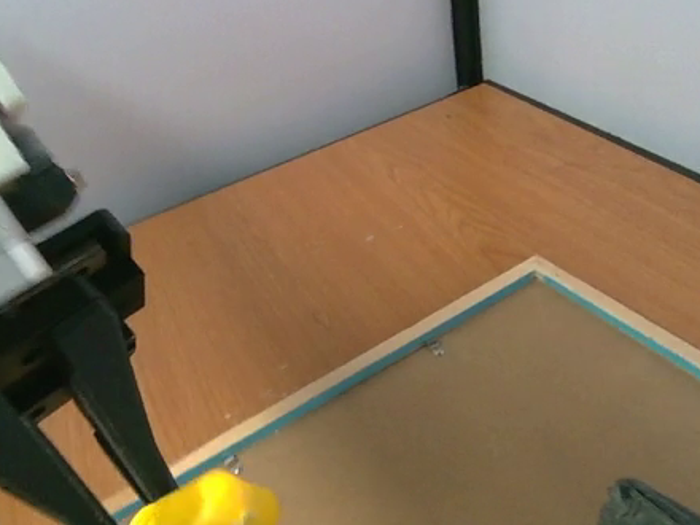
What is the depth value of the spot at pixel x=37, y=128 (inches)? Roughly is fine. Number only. 29
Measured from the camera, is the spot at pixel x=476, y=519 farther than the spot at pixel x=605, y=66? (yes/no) no
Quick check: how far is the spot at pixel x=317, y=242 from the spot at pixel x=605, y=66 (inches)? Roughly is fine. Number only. 15
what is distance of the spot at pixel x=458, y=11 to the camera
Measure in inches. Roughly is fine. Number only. 35
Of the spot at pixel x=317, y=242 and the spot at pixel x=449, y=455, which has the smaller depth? spot at pixel x=449, y=455
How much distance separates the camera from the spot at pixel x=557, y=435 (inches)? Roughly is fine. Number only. 17
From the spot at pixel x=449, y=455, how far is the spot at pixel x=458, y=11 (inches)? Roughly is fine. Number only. 26
